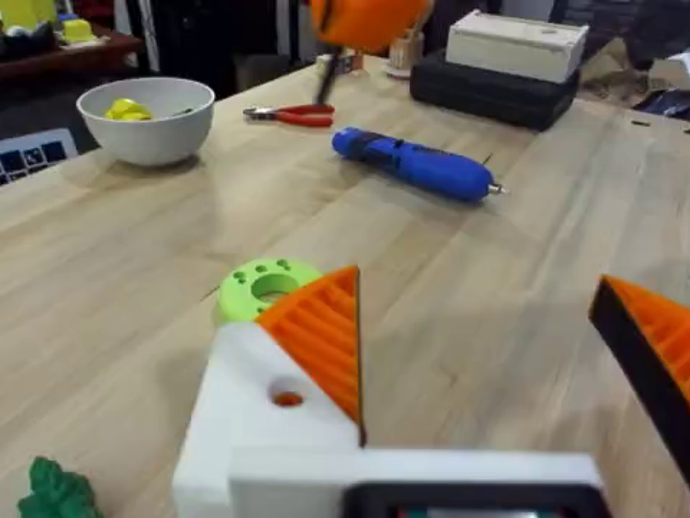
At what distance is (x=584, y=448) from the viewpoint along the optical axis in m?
0.332

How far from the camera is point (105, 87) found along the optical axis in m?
0.641

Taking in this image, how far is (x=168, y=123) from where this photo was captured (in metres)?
0.564

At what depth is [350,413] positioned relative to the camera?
5.33 inches

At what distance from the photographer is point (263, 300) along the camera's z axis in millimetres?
434

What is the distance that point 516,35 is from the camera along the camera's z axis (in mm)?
779

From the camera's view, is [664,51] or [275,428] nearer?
[275,428]

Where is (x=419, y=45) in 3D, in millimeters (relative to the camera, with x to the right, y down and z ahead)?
(133, -381, 937)

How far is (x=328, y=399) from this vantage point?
133 mm

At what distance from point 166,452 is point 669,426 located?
0.275 metres

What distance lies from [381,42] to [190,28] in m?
2.612

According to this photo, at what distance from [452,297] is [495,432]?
5.41 inches

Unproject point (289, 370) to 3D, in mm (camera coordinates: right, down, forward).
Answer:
(-15, 30, 140)

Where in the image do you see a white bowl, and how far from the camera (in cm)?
(145, 123), 55.5 cm

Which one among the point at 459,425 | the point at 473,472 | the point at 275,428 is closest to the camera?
the point at 473,472

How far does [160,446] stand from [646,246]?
0.481 m

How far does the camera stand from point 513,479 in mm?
99

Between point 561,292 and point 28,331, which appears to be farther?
point 561,292
